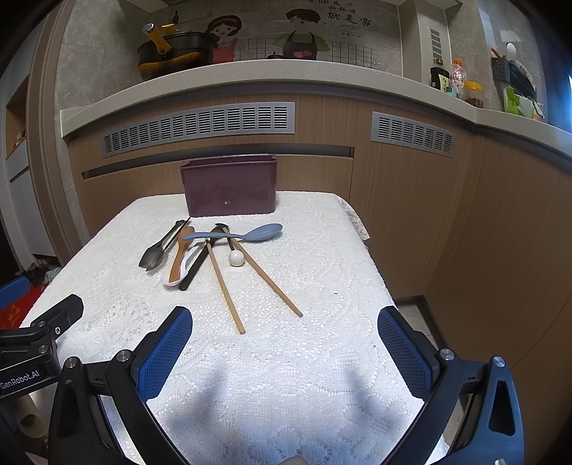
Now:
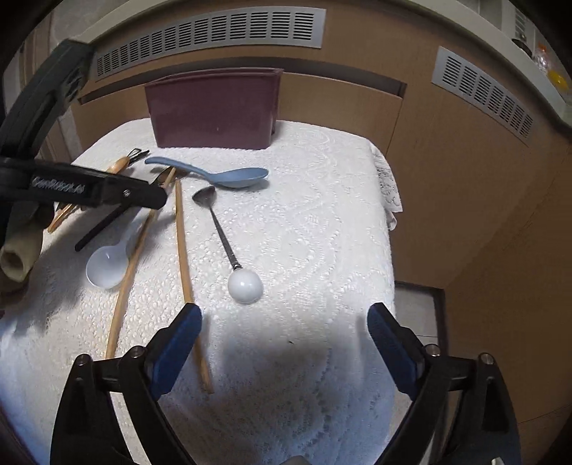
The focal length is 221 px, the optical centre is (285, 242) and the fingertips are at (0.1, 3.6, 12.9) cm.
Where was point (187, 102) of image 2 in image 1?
[217, 183]
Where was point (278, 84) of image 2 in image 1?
[276, 167]
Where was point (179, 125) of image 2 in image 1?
[208, 199]
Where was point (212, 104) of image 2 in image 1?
[236, 184]
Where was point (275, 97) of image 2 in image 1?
[275, 176]
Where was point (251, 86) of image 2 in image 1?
[263, 171]
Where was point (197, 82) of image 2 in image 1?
[221, 167]
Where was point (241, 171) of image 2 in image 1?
[265, 227]
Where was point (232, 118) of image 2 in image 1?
[250, 193]
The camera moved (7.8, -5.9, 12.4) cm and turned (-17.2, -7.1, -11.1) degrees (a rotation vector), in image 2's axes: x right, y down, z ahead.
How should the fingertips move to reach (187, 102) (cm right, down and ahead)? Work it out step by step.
Match in image 1: (217, 183)
Lens distortion: too large to triangulate
Depth ≈ 21.7 cm
Right of the camera ≈ -12.3 cm
Down from the camera ≈ -17.7 cm
Offset = (right, down, depth) - fingertips = (-12.3, -17.7, 21.7) - (0.1, 3.6, 12.9) = (-12.4, -21.3, 8.8) cm
Is that point where the fingertips would close? no
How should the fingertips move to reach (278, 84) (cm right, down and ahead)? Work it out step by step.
Match in image 1: (276, 167)
Lens distortion: large, but it mostly cancels out here
With the camera's turn undone = (276, 167) rotated by (17.2, 7.1, 11.1) degrees = (329, 84)
Parallax in x = 329 - 278 = 51 px
Pixels from centre = 329 - 285 = 44 px
Depth = (focal length * move right - pixels from centre * move ahead) / parallax = (221 * 7.8 - 44 * 12.4) / 51 = (1723.8 - 545.6) / 51 = 1178.2 / 51 = 23.1 cm
Right of the camera ≈ -0.8 cm
Down from the camera ≈ -20.3 cm
Offset = (right, down, depth) - fingertips = (-0.8, -20.3, 23.1) - (0.1, 3.6, 12.9) = (-0.9, -23.9, 10.2) cm
Is that point where the fingertips would close? no
